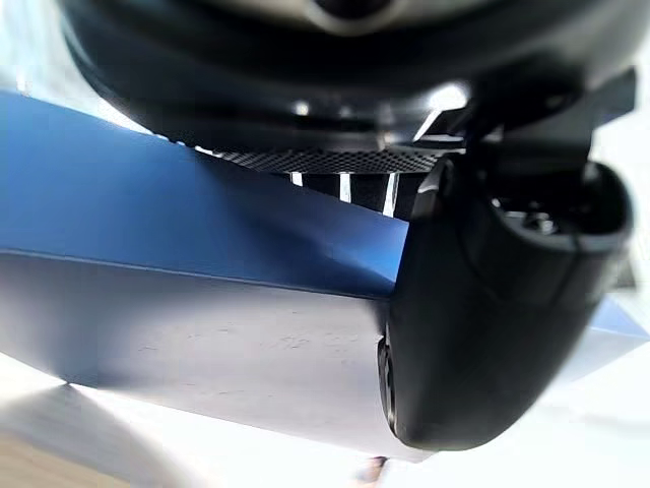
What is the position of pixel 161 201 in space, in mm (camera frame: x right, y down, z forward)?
(-45, -14, 78)

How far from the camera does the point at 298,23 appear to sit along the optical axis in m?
0.041

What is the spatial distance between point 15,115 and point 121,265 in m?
0.061

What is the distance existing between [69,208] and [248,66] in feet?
0.194

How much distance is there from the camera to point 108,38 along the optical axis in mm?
47

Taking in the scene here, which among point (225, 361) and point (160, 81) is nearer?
point (160, 81)

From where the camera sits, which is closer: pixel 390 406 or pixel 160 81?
pixel 160 81

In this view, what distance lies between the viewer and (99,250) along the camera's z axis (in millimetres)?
68

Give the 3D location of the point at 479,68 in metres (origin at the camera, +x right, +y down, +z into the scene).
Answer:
(0.020, -0.027, 0.043)

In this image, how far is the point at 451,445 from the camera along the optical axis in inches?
2.77

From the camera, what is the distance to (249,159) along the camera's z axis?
83 mm

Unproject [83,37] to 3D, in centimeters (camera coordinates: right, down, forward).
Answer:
(-4.0, -3.5, 4.7)

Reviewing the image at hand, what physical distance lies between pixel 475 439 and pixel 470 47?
74 millimetres

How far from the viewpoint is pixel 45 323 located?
0.297 feet

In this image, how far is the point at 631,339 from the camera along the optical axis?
0.092 meters

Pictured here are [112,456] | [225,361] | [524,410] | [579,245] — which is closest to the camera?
[579,245]

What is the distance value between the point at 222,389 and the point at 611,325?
0.134 meters

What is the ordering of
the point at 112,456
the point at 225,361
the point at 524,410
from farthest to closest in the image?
the point at 112,456, the point at 225,361, the point at 524,410

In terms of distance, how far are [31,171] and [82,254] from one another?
0.031 metres

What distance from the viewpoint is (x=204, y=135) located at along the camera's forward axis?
0.213ft

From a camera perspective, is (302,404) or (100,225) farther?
(302,404)

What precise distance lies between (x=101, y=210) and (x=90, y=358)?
64 millimetres

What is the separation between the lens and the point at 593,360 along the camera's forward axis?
0.102 m
